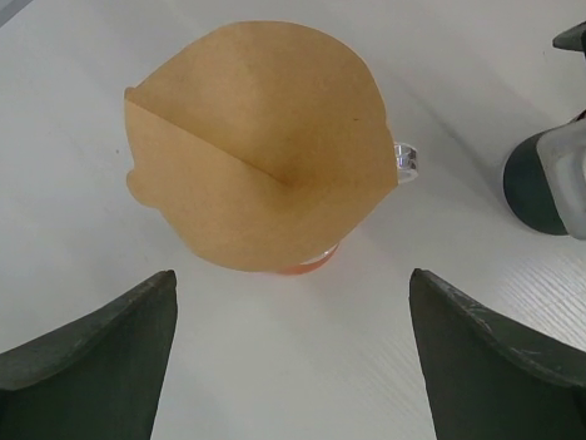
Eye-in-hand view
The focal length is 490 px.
### Depth of the surface at (556, 218) from the viewer, in centimeters? Just the number.
38.7

### Range to the surface at (234, 120), in centimeters? Just the number.
24.2

### Of the surface at (338, 301) and the surface at (194, 77), which has the smaller depth?
surface at (194, 77)

### Tell me how much more distant the surface at (253, 231) is than the surface at (68, 342). In centimeters, please. Just the number.
13.9

### Estimate the camera's range to the surface at (373, 197). In centimeters, please. Just the number.
20.2

